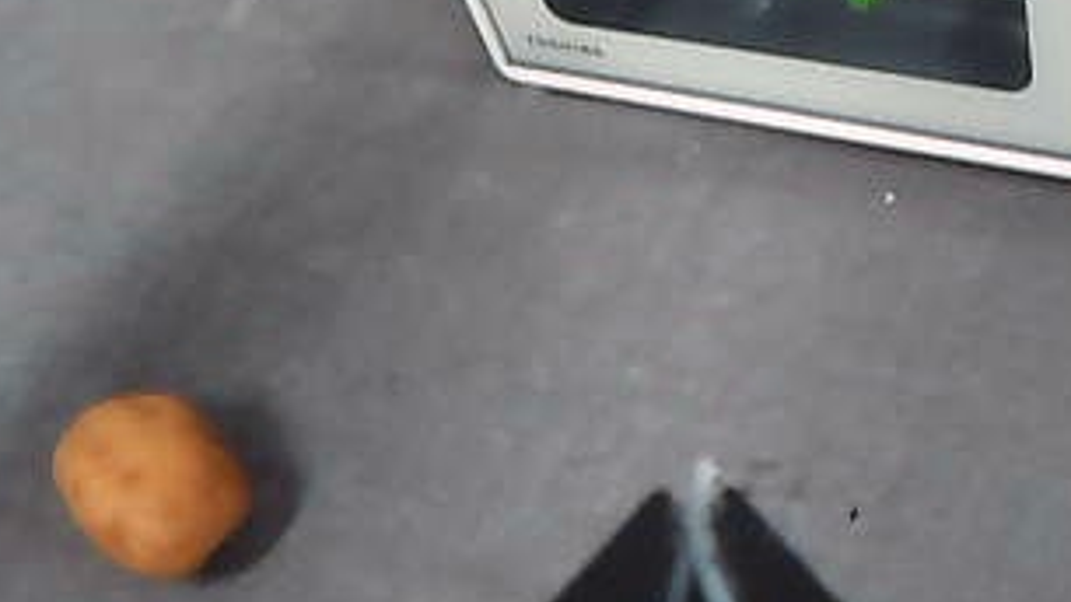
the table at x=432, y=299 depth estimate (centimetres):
70.4
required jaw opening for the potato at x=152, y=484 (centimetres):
8.4
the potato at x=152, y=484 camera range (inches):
23.9
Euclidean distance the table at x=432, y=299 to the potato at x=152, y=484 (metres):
0.148
